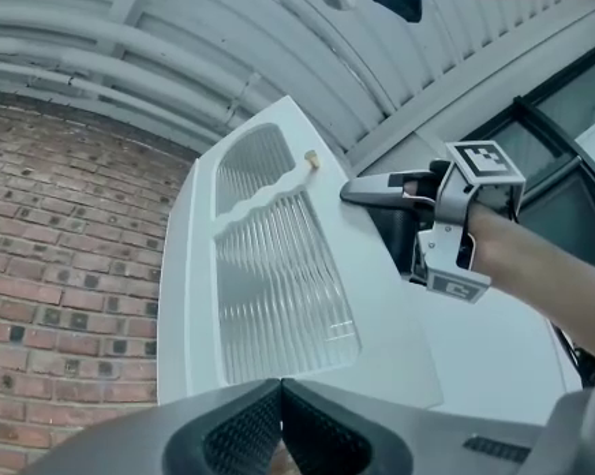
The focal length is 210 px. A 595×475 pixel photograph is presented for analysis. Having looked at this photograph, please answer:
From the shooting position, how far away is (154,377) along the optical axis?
385 millimetres

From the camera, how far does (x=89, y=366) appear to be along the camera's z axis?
0.29 meters

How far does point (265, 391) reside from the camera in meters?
0.08

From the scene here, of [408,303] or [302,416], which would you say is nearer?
[302,416]

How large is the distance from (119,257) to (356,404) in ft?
2.39

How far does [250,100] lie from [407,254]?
44.04 inches

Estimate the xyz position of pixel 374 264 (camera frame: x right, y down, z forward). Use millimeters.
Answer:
(80, 26, 209)

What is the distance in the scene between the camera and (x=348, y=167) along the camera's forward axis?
5.397 feet

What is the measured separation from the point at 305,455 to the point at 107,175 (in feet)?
3.31

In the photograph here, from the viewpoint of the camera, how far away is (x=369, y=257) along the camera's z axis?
215mm

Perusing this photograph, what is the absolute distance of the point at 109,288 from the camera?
0.44 meters

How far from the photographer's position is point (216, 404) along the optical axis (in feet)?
0.21

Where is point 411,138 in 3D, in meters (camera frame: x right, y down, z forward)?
(0.929, -0.835, 1.588)

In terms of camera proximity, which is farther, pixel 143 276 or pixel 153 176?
pixel 153 176

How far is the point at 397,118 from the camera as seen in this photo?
1.59 metres

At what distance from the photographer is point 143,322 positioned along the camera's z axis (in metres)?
0.46

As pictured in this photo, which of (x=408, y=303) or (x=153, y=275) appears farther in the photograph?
(x=153, y=275)

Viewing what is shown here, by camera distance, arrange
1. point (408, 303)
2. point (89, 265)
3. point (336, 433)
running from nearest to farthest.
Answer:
point (336, 433) < point (408, 303) < point (89, 265)

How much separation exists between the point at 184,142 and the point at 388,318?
134.2cm

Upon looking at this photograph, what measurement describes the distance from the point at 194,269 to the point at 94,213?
55.8 centimetres

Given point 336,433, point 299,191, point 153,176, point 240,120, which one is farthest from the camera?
point 240,120

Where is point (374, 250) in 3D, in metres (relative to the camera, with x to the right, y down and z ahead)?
(0.082, 0.012, 0.216)

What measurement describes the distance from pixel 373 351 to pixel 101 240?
2.512ft
